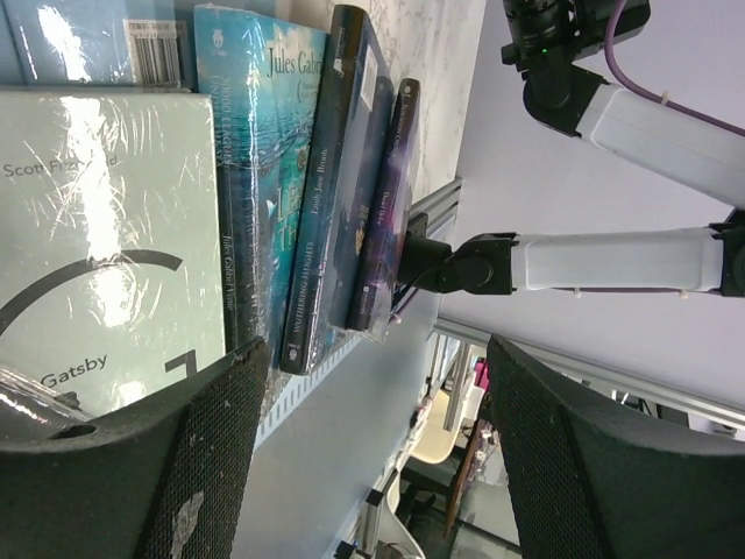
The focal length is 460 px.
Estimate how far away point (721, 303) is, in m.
0.714
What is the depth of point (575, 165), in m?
0.735
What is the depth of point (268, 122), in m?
0.209
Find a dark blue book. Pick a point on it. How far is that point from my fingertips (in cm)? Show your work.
Where the fingertips would meet: at (374, 338), depth ≈ 14.9 cm
Dark blue book: at (370, 305), depth ≈ 35.1 cm
Ahead = object depth − fingertip depth = 35.1 − 14.9 = 20.2 cm
Right of the fingertips ≈ -0.5 cm
Down from the fingertips ≈ 0.0 cm
Distance = √(ahead² + right² + down²) = √(20.2² + (-0.5)² + 0.0²) = 20.2 cm
